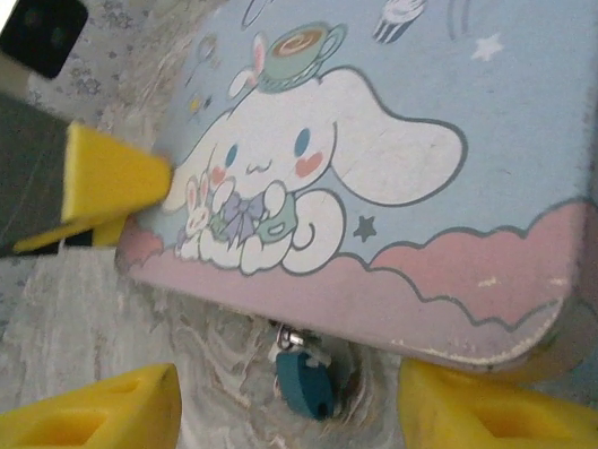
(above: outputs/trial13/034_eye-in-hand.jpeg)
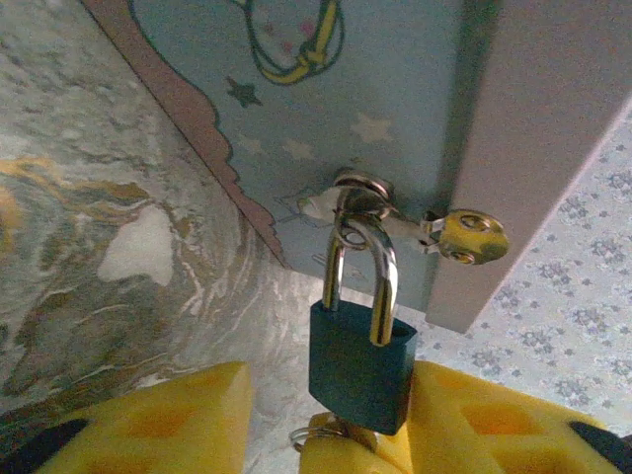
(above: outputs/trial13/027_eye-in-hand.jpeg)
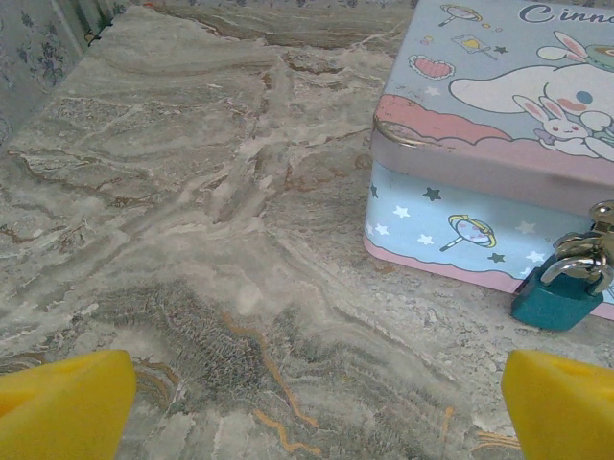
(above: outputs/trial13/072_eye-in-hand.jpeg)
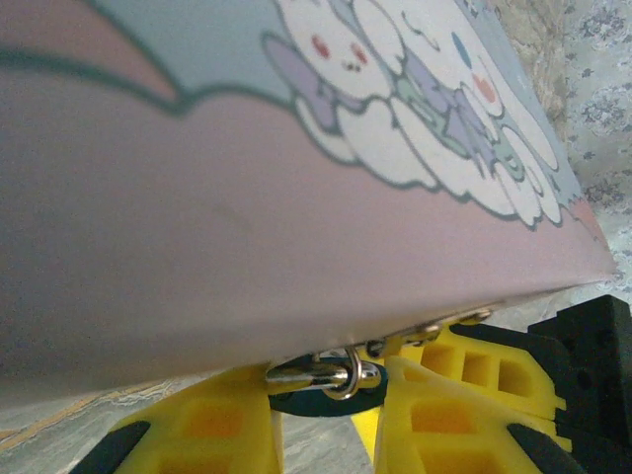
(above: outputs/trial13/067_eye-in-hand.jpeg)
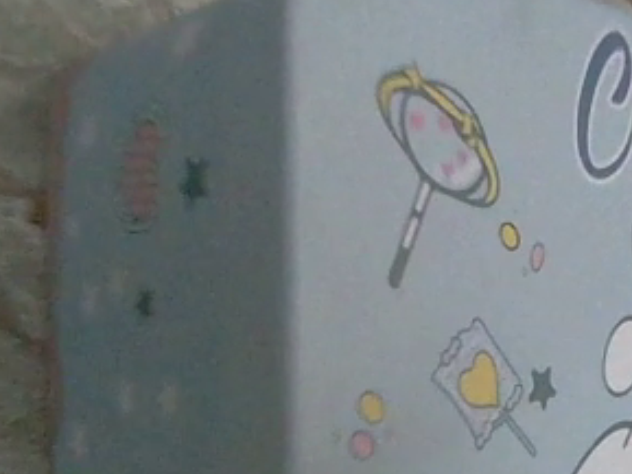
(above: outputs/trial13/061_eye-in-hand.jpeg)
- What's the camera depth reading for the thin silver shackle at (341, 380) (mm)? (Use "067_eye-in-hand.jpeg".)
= 79
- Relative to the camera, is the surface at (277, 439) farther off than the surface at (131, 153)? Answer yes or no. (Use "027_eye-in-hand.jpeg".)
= Yes.
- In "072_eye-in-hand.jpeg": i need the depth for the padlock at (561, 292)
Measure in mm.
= 144
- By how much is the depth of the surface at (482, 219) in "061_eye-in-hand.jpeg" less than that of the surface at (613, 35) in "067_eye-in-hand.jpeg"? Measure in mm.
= 411
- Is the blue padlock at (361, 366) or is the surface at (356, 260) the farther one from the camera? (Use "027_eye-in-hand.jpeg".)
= surface at (356, 260)
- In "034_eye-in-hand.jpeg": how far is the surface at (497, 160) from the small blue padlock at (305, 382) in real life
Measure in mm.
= 113
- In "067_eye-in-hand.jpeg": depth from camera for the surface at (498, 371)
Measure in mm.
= 123
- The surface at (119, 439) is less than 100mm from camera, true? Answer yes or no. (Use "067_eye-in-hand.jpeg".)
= Yes.
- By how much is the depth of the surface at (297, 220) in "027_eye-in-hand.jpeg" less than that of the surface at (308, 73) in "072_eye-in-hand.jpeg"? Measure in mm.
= 186
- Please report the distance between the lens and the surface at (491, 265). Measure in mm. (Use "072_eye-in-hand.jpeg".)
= 160
